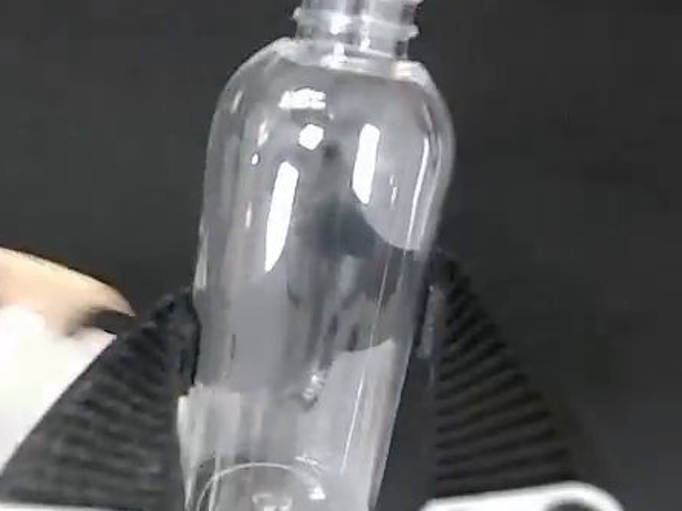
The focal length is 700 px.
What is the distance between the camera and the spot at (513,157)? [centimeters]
around 20.6 centimeters
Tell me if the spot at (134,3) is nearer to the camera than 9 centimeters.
no
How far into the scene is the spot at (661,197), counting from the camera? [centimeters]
around 21.2 centimeters
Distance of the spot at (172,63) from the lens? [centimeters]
around 19.1 centimeters
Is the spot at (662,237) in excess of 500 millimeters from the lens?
no
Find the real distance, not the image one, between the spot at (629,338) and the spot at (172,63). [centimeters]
around 17.1 centimeters
